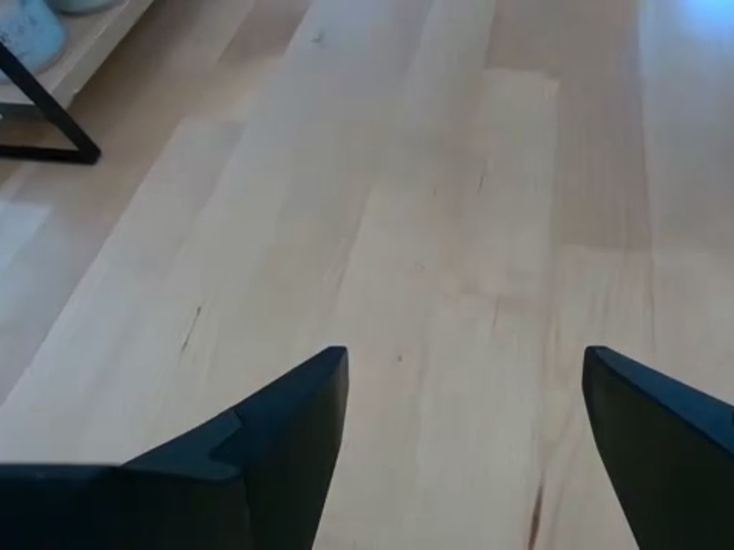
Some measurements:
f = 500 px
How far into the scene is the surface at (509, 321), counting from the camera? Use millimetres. 212 mm
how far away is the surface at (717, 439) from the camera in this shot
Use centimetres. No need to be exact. 6 cm
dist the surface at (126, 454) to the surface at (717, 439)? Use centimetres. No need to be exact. 22 cm
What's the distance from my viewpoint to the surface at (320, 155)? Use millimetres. 289 mm
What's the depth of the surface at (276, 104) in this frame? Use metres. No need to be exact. 0.32 m
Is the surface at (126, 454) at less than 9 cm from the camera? no
